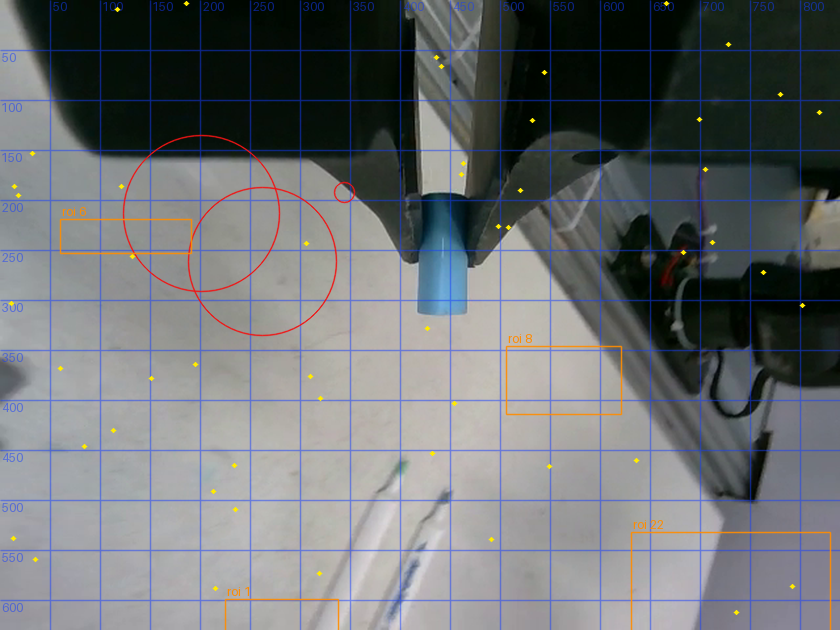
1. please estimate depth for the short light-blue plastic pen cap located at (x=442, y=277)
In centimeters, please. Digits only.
13.3
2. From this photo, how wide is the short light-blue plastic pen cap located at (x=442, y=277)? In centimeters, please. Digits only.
1.2
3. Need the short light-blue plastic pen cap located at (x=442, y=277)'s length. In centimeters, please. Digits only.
3.1
